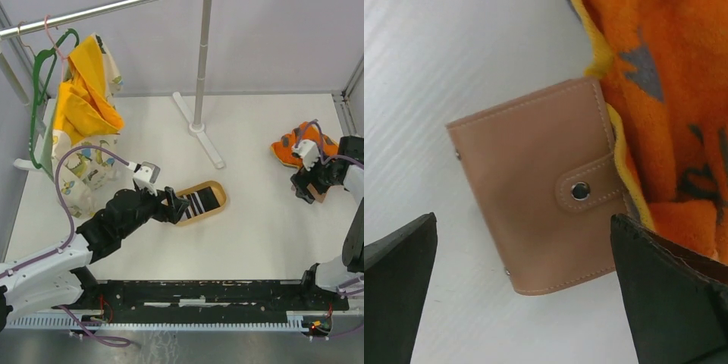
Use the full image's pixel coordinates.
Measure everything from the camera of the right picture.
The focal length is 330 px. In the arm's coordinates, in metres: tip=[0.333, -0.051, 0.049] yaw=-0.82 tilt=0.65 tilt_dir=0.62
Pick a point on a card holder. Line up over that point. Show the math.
Card holder: pixel (541, 186)
Spot straight below the gripper: (519, 205)
Gap right in the image ≈ 0.011 m
Gap up in the image ≈ 0.010 m
Image right, in the arm's axes = (cos(yaw), sin(yaw)) = (cos(-0.82), sin(-0.82)) = (0.682, -0.731)
Image up, in the arm's axes = (-sin(yaw), cos(yaw)) = (0.731, 0.682)
Move = gap right · image right + gap up · image up = 0.011 · (0.682, -0.731) + 0.010 · (0.731, 0.682) = (0.015, -0.001) m
Target = tip + move = (0.333, -0.051) + (0.015, -0.001) = (0.348, -0.052) m
Length of the move = √(0.015² + (-0.001)²) = 0.015 m
Lined up before the move (within 0.02 m)? 0.015 < 0.02, so yes
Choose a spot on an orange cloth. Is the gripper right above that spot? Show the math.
Orange cloth: pixel (722, 114)
Spot straight below the gripper: (519, 205)
Gap right in the image ≈ 0.097 m
Gap up in the image ≈ 0.046 m
Image right, in the arm's axes = (cos(yaw), sin(yaw)) = (cos(-0.82), sin(-0.82)) = (0.682, -0.731)
Image up, in the arm's axes = (-sin(yaw), cos(yaw)) = (0.731, 0.682)
Move = gap right · image right + gap up · image up = 0.097 · (0.682, -0.731) + 0.046 · (0.731, 0.682) = (0.100, -0.040) m
Target = tip + move = (0.333, -0.051) + (0.100, -0.040) = (0.433, -0.091) m
Length of the move = √(0.100² + (-0.040)²) = 0.108 m
Lined up (within 0.02 m)? 0.108 ≥ 0.02, so no
